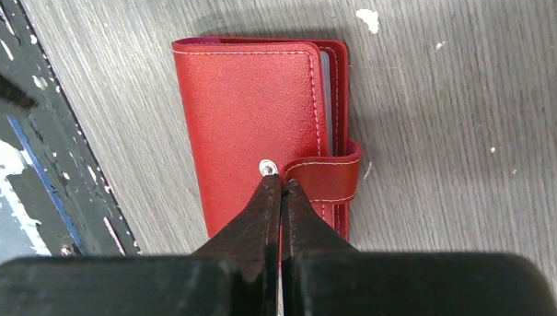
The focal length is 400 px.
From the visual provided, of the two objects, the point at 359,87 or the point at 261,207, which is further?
the point at 359,87

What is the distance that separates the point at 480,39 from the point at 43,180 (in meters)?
0.292

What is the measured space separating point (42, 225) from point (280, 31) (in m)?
0.266

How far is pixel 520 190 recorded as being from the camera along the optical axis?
150mm

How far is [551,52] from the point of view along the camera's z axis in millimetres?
125

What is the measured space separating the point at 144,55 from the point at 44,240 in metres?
0.213

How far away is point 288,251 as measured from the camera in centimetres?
8.2

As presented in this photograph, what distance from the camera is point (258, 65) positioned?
14.7cm

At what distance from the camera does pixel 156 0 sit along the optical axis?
0.184 meters

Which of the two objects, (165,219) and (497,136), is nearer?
(497,136)

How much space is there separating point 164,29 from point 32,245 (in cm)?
25.9

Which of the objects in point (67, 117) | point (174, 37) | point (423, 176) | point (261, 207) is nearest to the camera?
point (261, 207)

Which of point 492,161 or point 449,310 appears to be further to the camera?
point 492,161

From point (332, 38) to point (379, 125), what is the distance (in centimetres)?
4.1

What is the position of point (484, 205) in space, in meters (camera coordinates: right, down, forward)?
(0.084, 0.019, 0.159)

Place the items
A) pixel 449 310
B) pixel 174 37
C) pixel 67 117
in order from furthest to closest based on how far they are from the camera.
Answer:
pixel 67 117, pixel 174 37, pixel 449 310

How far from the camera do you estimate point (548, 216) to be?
150 millimetres

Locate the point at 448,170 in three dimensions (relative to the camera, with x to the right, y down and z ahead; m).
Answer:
(0.069, 0.005, 0.159)

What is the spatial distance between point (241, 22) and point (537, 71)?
0.114 m

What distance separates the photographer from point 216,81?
0.158m

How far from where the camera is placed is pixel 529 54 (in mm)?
128

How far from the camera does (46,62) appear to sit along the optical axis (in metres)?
0.238

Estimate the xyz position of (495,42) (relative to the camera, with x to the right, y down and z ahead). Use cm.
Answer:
(7.4, -3.9, 13.1)
